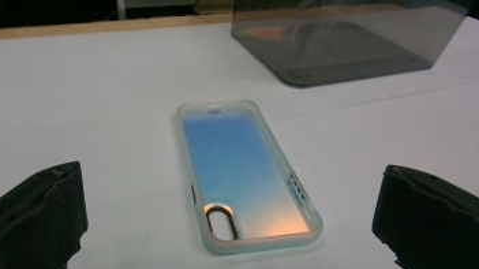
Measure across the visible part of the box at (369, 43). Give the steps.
Actual span ≈ 24.1 cm
Edge pixels: (240, 43), (446, 43)
Span in the image = 446 − 240 = 206 px
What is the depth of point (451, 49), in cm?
42.4
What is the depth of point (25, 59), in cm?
32.5
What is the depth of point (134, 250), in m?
0.170
